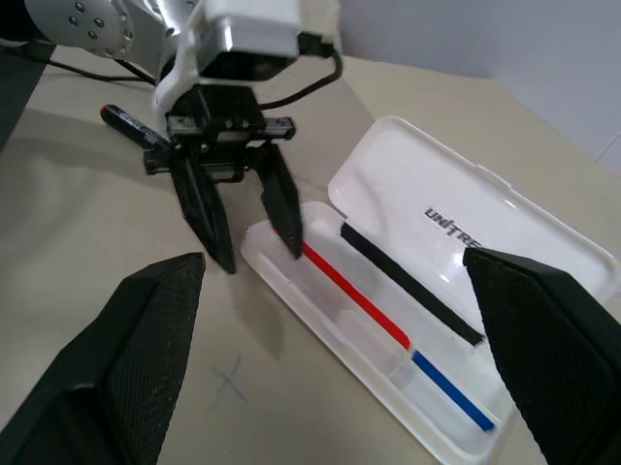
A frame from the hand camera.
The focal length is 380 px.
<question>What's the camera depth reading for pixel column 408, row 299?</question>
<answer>Depth: 29.3 cm.</answer>
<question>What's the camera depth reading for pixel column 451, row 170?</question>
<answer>Depth: 30.2 cm.</answer>
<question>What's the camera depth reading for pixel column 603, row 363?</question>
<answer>Depth: 5.7 cm.</answer>
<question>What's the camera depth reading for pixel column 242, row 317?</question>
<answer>Depth: 24.5 cm.</answer>
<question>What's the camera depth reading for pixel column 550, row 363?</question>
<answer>Depth: 6.7 cm.</answer>
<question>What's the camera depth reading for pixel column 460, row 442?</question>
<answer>Depth: 21.1 cm.</answer>
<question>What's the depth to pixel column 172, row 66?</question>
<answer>About 21.8 cm from the camera.</answer>
